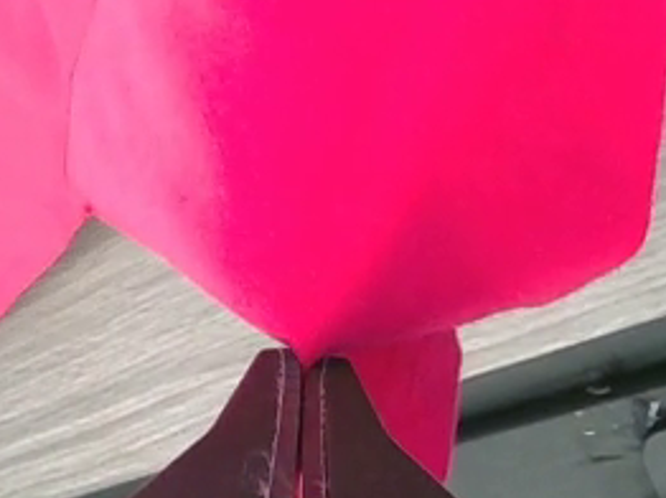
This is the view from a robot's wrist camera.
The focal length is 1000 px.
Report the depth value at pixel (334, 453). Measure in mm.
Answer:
103 millimetres
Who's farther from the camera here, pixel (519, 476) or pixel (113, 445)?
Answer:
pixel (113, 445)
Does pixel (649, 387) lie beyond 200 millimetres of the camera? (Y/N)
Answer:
Y
